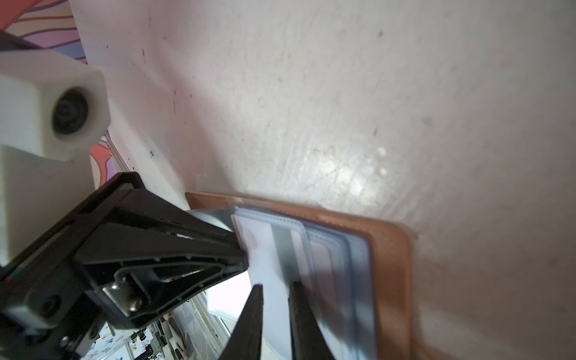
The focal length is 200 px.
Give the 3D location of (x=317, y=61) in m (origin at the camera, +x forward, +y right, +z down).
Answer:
(0.063, 0.012, -0.035)

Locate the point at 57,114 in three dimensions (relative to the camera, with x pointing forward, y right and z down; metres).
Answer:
(0.087, -0.095, -0.026)

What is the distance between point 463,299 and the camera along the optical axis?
59mm

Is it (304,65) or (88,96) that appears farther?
(88,96)

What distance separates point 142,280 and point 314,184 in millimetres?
116

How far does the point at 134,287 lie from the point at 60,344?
0.04 meters

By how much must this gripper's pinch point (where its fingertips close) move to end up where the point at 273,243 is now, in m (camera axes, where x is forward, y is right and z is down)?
(0.007, -0.003, -0.021)

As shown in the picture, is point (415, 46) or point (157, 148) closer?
point (415, 46)

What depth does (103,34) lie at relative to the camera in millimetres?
236

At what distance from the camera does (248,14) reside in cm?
7.5

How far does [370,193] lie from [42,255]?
0.14 m

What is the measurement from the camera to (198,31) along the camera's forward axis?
0.328 feet

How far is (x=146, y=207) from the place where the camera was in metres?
0.12

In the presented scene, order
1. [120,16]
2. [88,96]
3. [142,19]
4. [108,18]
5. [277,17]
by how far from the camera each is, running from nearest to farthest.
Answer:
1. [277,17]
2. [88,96]
3. [142,19]
4. [120,16]
5. [108,18]

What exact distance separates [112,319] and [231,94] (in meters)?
0.14

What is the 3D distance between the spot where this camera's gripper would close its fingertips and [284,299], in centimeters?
1.6

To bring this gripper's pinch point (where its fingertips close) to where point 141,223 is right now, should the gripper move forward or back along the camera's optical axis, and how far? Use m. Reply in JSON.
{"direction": "forward", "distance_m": 0.024}

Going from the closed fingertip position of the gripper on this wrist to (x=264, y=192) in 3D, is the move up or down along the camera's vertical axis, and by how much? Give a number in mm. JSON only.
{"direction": "up", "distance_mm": 44}

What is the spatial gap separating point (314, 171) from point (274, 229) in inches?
1.44

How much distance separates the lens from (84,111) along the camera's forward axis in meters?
0.10

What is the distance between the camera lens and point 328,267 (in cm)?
8.2

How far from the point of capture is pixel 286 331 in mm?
116

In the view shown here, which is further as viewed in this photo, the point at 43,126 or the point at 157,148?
the point at 157,148

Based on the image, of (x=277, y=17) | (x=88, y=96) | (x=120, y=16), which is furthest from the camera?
(x=120, y=16)

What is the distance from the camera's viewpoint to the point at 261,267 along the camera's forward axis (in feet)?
0.38

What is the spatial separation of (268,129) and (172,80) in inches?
3.75

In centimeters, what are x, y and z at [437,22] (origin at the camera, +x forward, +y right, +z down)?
(4.4, 3.5, -3.2)
